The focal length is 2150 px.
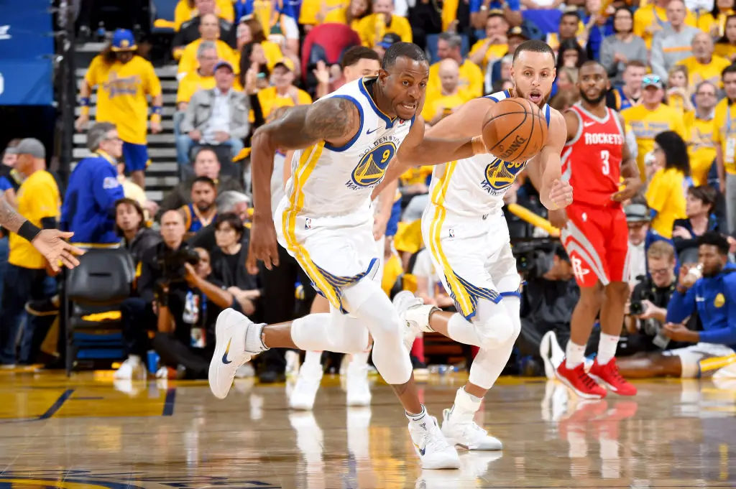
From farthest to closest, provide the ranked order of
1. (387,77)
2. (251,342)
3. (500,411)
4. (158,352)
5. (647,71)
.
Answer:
(647,71), (158,352), (500,411), (251,342), (387,77)

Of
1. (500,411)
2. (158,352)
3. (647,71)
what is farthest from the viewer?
(647,71)

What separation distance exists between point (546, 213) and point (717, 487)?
12511 millimetres

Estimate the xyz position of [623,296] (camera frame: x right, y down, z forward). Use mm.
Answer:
(1923, 395, 16172)

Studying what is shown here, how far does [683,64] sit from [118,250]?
29.2 feet

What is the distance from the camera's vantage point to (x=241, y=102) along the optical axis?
24.2 metres

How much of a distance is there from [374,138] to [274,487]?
1947 millimetres

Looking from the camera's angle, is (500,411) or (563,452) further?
(500,411)

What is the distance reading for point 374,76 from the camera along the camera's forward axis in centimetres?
1048

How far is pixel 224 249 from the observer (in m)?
20.2

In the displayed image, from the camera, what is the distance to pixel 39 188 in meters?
21.7

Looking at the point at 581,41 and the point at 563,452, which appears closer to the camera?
the point at 563,452

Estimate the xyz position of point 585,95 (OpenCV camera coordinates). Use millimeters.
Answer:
(1646, -1126, 16266)

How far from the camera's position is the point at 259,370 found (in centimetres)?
2019

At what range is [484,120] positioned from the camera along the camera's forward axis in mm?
10664

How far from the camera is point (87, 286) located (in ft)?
65.9

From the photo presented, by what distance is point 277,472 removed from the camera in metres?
9.85

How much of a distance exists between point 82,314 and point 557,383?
467cm

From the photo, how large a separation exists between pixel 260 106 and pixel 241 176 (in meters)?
1.04

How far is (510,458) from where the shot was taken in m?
10.6

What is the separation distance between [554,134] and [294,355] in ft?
29.6

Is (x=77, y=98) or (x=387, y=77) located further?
(x=77, y=98)

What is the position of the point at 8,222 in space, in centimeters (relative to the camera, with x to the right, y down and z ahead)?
(-176, -11, 1052)
